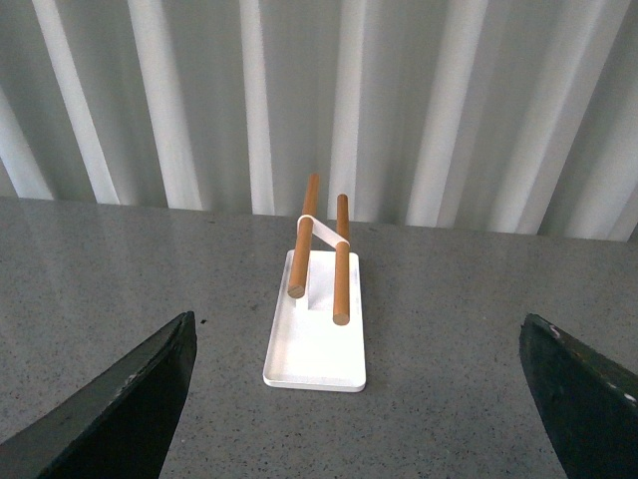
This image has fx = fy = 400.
**In the actual world, the spot at pixel [398, 312] is how far from the spot at pixel [249, 142]? Roughly is fine.**
37 centimeters.

**How far from the spot at pixel [247, 257] is the spot at pixel [96, 298]? Roughly is fine.**
21 centimeters.

**Next: the spot at pixel [17, 267] or the spot at pixel [173, 198], which is closer to the camera?**
The spot at pixel [17, 267].

**From the camera, how far is the spot at pixel [247, 257]? Roughly is fine.**
62 centimeters.

**What's the depth to the spot at pixel [249, 142]? Roughly is fine.**
66 centimeters.

**Is the spot at pixel [398, 312] in front of the spot at pixel [461, 156], as seen from the camera?**
Yes.

**Distance from camera to the spot at pixel [96, 298]: does it exceed 100 centimeters?**
No.

